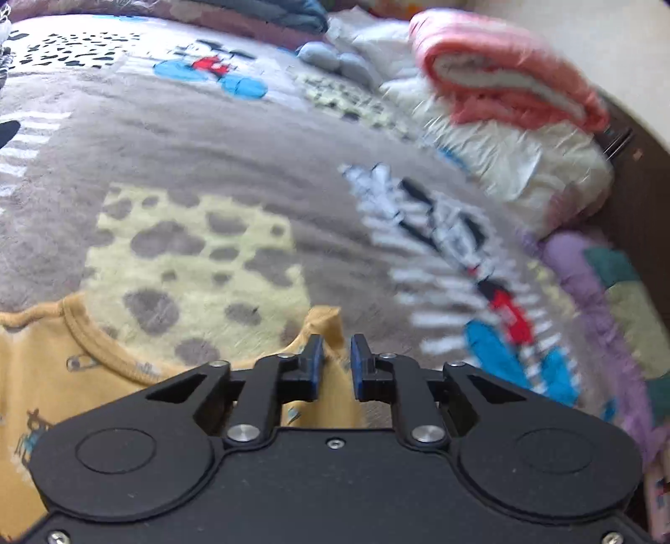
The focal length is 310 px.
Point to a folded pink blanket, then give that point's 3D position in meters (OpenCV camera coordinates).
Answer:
[503, 84], at (0.417, -0.463, 0.599)

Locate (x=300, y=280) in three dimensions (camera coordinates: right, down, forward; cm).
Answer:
(-2.4, 0.8, 20.6)

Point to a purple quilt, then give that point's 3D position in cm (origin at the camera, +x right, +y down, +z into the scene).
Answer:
(586, 293), at (52.0, 5.1, 49.4)

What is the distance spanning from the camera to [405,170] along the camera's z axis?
0.44 m

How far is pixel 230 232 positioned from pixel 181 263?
0.04 meters

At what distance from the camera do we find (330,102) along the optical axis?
0.51m

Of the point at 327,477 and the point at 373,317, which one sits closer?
the point at 327,477

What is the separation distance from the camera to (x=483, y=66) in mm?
592

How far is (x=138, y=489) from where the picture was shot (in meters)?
0.04

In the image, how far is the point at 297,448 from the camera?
5.8 centimetres

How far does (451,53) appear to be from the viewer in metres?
0.58

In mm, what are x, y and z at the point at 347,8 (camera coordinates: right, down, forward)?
(52, -1238, 1095)

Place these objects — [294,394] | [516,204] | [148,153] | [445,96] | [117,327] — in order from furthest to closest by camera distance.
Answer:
[445,96] > [516,204] > [148,153] > [117,327] > [294,394]

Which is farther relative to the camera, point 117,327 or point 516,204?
point 516,204

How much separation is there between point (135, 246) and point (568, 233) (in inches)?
30.68

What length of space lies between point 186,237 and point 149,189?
52 millimetres

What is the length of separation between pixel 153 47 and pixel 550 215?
864 millimetres

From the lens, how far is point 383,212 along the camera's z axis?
32.0cm

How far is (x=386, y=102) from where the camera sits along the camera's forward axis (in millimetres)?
756
